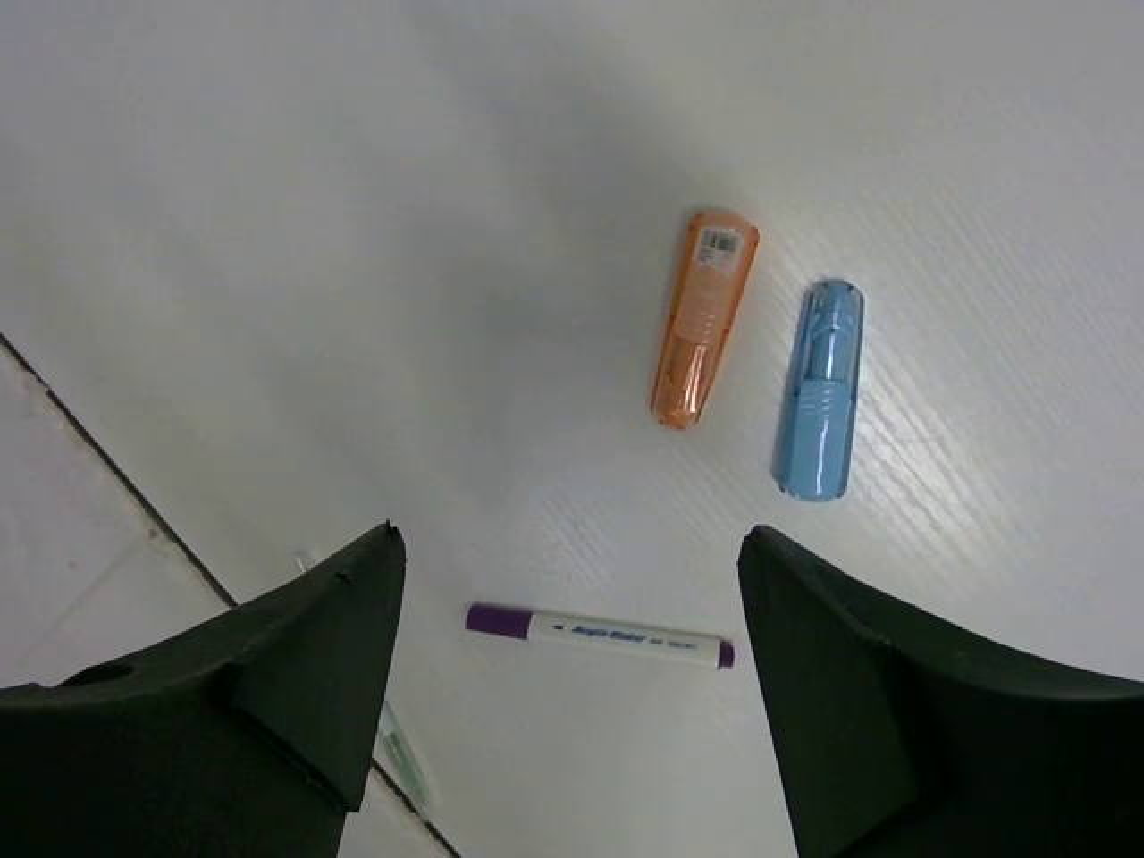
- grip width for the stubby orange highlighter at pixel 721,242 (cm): 2.4
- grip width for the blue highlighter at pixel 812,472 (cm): 2.6
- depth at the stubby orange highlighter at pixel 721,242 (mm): 262
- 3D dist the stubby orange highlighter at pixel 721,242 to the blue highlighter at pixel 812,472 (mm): 96
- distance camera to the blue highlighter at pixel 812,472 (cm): 27.5
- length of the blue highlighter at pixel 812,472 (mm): 84
